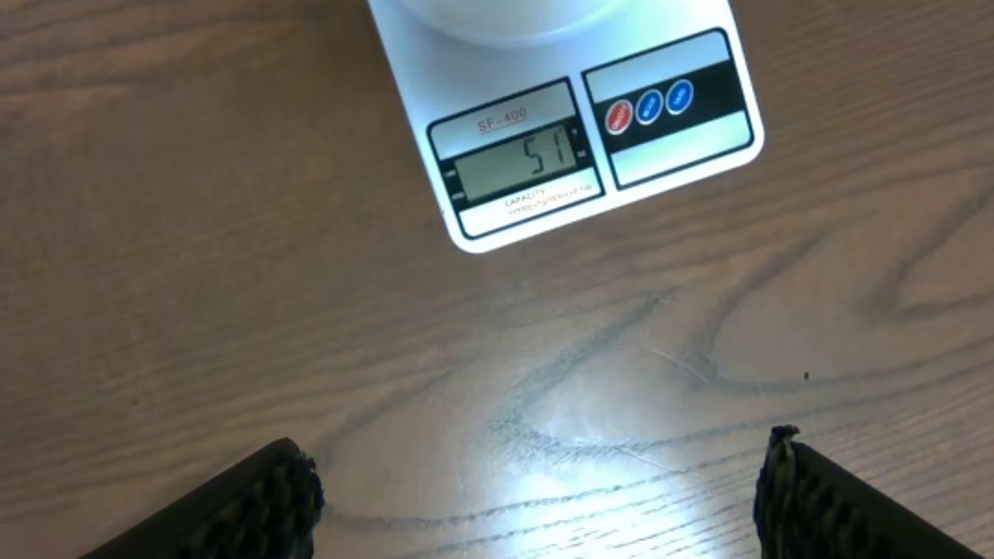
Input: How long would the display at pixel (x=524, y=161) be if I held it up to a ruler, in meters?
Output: approx. 0.051 metres
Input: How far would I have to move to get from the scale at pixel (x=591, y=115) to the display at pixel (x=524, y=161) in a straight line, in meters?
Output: approx. 0.036 metres
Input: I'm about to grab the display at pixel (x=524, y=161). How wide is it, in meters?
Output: approx. 0.020 metres
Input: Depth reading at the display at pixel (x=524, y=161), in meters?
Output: approx. 0.269 metres
